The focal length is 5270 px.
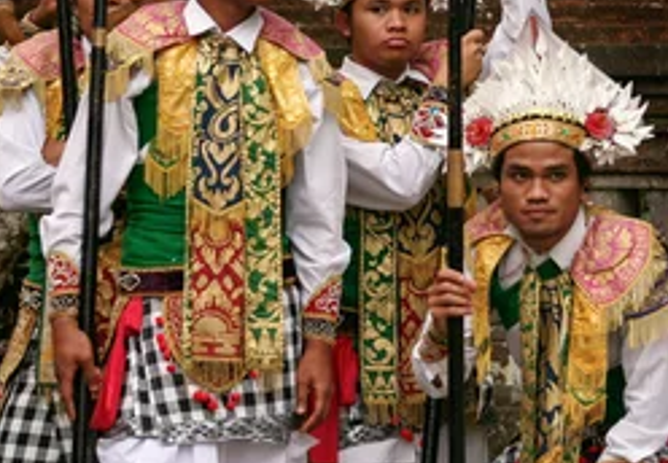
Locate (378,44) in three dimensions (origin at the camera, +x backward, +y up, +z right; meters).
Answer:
(-14.43, 0.51, 0.12)

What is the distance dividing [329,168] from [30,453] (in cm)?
107

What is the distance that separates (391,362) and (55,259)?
1555 mm

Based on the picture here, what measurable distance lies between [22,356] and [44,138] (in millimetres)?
630

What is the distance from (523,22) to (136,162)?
174 centimetres

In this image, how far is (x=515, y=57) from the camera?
13.8 m

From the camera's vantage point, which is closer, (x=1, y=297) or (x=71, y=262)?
(x=71, y=262)

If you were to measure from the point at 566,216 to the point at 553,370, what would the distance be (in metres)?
0.40

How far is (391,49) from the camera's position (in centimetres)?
1441

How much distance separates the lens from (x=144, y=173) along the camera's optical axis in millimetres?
13183

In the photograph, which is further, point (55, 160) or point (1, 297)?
point (1, 297)

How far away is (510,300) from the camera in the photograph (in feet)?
45.9

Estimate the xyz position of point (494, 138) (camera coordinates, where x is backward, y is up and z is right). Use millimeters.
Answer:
(-13721, 242, 417)

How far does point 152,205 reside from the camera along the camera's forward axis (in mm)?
13202

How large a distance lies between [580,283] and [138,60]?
4.42ft

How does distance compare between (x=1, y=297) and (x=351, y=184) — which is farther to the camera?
(x=1, y=297)

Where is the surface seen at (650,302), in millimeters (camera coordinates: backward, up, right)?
(-13530, -183, 813)

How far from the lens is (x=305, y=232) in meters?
13.4

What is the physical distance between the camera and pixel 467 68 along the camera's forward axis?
14266 mm

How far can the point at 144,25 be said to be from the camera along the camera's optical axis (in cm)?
1328

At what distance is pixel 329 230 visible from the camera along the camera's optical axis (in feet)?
44.0
